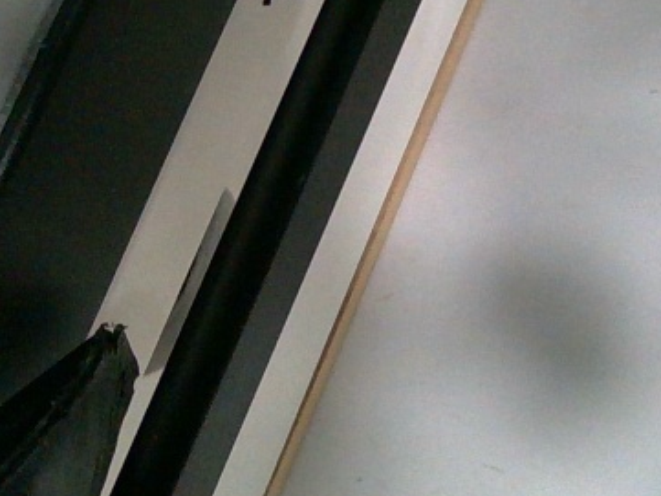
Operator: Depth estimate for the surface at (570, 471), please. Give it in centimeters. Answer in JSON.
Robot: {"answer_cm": 22.7}
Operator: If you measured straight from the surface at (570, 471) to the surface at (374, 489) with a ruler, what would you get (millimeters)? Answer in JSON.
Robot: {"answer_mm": 63}
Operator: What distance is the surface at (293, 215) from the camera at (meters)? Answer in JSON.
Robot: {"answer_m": 0.090}
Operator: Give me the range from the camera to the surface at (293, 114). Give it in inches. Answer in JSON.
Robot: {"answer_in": 3.6}
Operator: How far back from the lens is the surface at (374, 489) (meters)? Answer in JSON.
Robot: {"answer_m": 0.247}
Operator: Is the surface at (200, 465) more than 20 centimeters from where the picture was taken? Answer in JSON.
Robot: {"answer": false}
